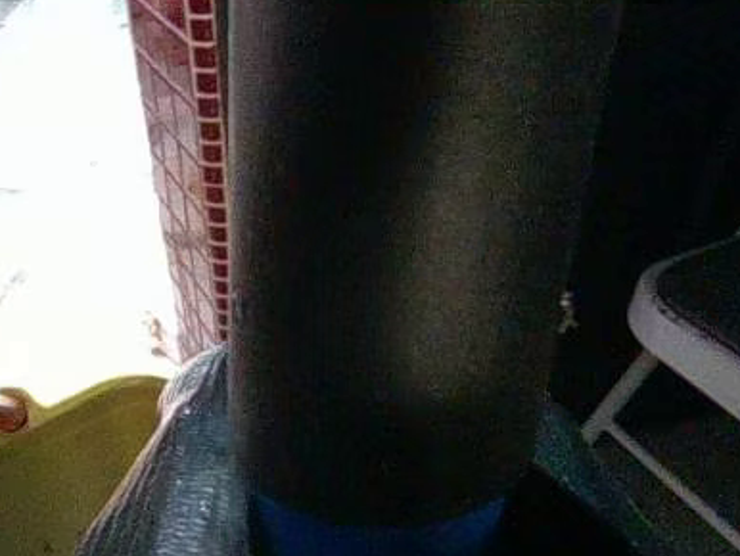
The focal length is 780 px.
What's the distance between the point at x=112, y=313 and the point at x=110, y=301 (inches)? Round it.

Looks like 1 in.

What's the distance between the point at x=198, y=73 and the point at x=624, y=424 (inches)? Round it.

Looks like 23 in.

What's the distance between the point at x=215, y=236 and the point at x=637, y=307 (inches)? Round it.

Looks like 14 in.

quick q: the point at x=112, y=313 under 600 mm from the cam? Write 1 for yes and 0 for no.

0

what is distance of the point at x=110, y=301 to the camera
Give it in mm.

The depth is 1246 mm.

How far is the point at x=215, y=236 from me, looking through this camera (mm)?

651 mm.

